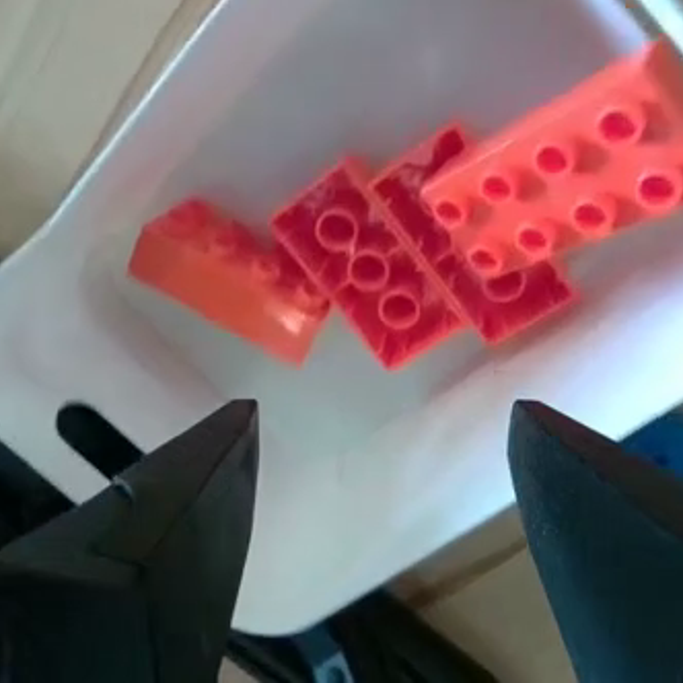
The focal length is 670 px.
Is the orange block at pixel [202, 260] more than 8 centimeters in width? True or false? false
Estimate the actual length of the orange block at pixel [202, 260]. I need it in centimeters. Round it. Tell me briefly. 6 centimeters, roughly.
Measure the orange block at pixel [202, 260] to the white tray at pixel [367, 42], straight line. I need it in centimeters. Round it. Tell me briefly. Just about 8 centimeters.
